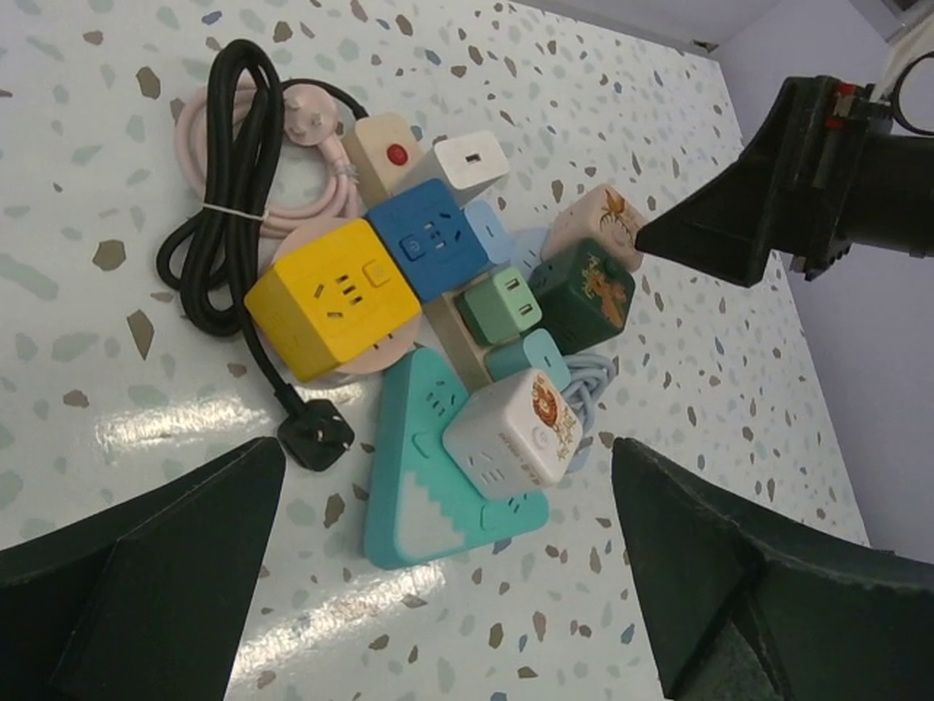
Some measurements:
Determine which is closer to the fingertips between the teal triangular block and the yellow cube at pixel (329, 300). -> yellow cube
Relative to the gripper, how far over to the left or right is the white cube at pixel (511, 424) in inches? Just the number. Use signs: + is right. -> 1.1
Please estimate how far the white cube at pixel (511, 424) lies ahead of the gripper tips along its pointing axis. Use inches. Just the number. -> 4.0
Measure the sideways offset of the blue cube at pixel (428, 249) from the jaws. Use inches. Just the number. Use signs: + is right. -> -0.7
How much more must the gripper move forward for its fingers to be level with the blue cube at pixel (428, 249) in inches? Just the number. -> 6.9
